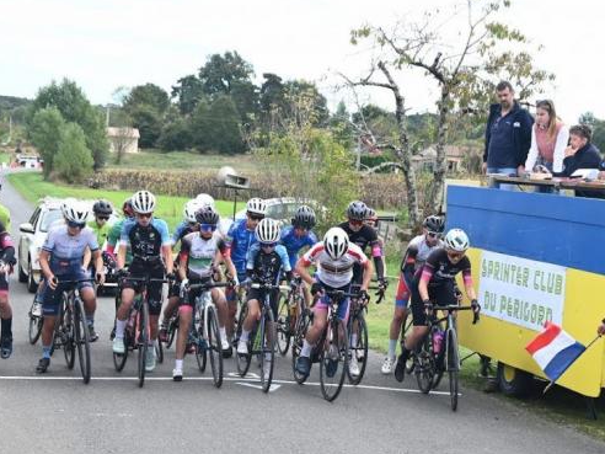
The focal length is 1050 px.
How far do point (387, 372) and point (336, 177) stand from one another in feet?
58.3

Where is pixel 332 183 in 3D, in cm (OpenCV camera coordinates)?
(89, -127, 3093)

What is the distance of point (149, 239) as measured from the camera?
1200 cm

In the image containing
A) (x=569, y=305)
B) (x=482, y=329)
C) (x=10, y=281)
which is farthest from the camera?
(x=10, y=281)

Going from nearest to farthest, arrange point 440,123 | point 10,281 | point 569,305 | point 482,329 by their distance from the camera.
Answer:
point 569,305 < point 482,329 < point 10,281 < point 440,123

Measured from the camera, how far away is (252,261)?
1209 cm

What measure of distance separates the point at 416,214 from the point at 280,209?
4.04 meters

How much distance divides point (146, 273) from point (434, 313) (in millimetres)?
3275

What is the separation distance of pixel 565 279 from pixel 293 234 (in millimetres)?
3859

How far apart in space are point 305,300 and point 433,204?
19748mm

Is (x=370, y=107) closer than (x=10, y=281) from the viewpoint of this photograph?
No

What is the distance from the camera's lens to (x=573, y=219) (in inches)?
405

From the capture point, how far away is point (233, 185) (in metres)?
22.2

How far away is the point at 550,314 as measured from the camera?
10656 millimetres

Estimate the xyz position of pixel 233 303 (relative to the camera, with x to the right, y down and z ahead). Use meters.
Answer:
(-0.89, 0.98, 13.56)

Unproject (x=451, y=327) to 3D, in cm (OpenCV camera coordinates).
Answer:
(156, 106, 1094)

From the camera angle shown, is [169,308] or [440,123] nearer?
[169,308]

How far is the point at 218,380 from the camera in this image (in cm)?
1156

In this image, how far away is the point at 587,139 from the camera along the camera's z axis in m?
11.9

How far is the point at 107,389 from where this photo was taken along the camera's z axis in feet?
37.0

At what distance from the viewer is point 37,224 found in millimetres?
22699

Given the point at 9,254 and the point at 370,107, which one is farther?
the point at 370,107

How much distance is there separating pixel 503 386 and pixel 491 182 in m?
2.44
